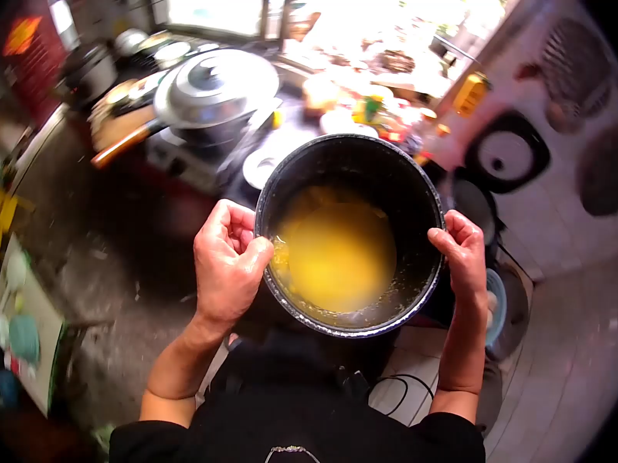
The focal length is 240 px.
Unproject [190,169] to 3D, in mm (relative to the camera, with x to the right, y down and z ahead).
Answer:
(-323, -170, 577)

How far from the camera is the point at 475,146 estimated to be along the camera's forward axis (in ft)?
1.85

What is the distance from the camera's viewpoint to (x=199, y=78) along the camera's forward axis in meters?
0.49

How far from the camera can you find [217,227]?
0.659ft

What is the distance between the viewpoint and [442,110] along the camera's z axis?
60.0 centimetres

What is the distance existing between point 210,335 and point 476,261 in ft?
0.99

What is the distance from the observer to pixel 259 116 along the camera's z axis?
0.63 m

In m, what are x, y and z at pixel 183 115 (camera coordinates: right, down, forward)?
(-0.320, -0.301, 0.496)

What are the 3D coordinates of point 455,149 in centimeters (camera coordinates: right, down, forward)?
(46.3, -25.4, 60.9)

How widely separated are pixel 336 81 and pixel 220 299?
2.494 ft

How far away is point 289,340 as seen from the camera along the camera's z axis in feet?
2.91

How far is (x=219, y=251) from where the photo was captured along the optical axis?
0.638 ft

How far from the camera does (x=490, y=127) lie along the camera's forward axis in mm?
504

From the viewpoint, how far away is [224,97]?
1.704 ft

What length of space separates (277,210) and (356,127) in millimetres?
486

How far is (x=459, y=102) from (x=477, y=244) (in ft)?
1.76
